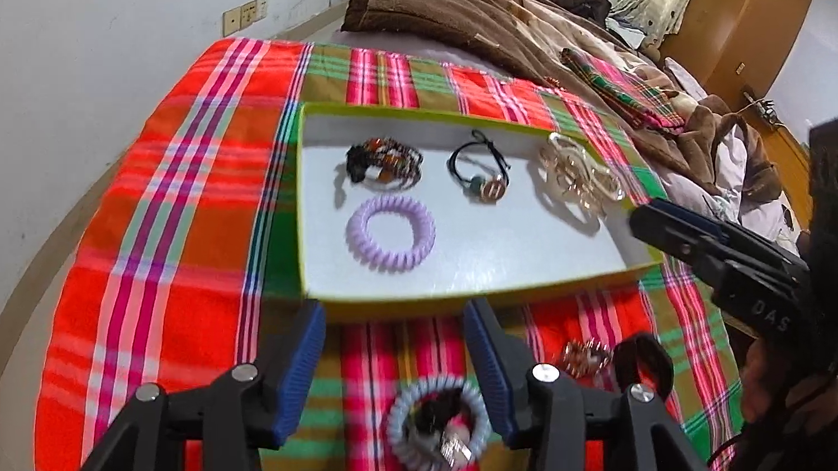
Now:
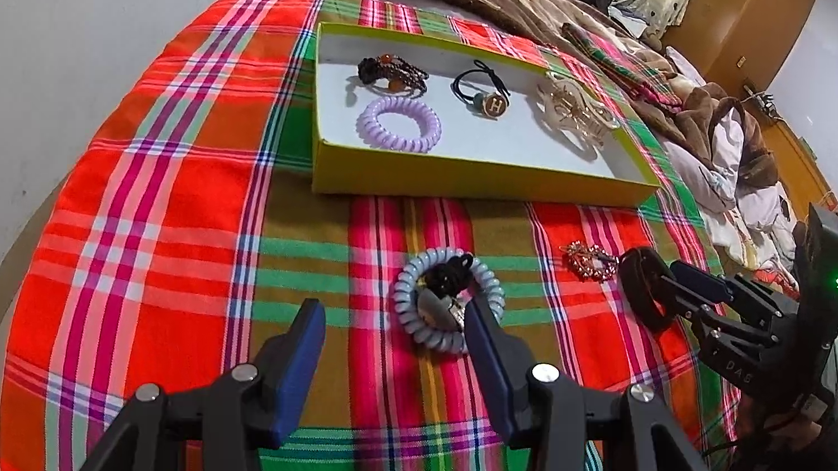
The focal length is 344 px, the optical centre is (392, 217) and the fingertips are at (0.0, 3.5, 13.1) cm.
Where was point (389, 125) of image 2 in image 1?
[379, 237]
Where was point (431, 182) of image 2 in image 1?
[423, 308]
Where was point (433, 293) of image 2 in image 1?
[422, 435]
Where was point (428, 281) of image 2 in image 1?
[417, 421]
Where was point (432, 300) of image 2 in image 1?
[420, 442]
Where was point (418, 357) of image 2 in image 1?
out of view
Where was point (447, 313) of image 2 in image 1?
[434, 452]
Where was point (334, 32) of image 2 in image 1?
[320, 112]
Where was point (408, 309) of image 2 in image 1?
[400, 442]
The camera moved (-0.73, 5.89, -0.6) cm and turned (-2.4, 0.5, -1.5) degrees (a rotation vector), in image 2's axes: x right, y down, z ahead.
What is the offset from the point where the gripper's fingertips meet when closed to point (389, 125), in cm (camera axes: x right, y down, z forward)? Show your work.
Match in image 1: (379, 237)
Lens distortion: small
With the camera's turn undone = (379, 237) rotated by (2.4, -0.5, 1.5) degrees = (376, 222)
Parallax in y = 222 - 125 = 97 px
Pixels from centre = 222 - 217 = 5 px
Depth = (focal length × move down - pixels from centre × move ahead) / parallax = (344 × 5.89 - 5 × (-0.6)) / 97 = (2026.16 - (-3)) / 97 = 2029.16 / 97 = 20.9 cm
Right of the camera = (x - centre x) × depth / focal length = (389 - 392) × 20.9 / 344 = -0.2 cm
Down from the camera = (y - centre y) × depth / focal length = (125 - 217) × 20.9 / 344 = -5.6 cm
Offset = (right, down, depth) - fingertips = (-0.2, -5.6, 20.9) - (0.0, 3.5, 13.1) = (-0.2, -9.1, 7.8) cm
Would closing now pinch that exact spot? no
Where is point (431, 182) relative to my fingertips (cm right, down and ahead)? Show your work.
Match in image 1: (423, 308)
Lens distortion: small
With the camera's turn undone = (423, 308) rotated by (2.4, -0.5, 1.5) degrees = (417, 293)
Parallax in y = 293 - 182 = 111 px
Pixels from centre = 293 - 217 = 76 px
Depth = (focal length × move down - pixels from centre × move ahead) / parallax = (344 × 5.89 - 76 × (-0.6)) / 111 = (2026.16 - (-45.6)) / 111 = 2071.76 / 111 = 18.7 cm
Right of the camera = (x - centre x) × depth / focal length = (431 - 392) × 18.7 / 344 = 2.1 cm
Down from the camera = (y - centre y) × depth / focal length = (182 - 217) × 18.7 / 344 = -1.9 cm
Offset = (right, down, depth) - fingertips = (2.1, -1.9, 18.7) - (0.0, 3.5, 13.1) = (2.1, -5.4, 5.6) cm
Would closing now pinch that exact spot? no
